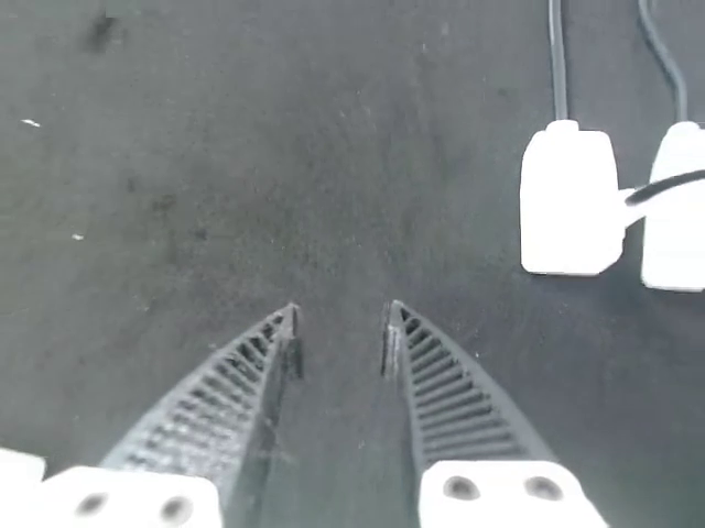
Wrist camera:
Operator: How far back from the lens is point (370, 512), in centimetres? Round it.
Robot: 17 centimetres
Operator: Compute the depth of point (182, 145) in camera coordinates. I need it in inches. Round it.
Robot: 9 inches
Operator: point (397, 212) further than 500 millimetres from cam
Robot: no
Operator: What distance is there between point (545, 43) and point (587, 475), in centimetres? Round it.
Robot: 17 centimetres
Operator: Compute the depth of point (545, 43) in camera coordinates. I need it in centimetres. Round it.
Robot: 21 centimetres
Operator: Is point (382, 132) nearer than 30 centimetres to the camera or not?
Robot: yes
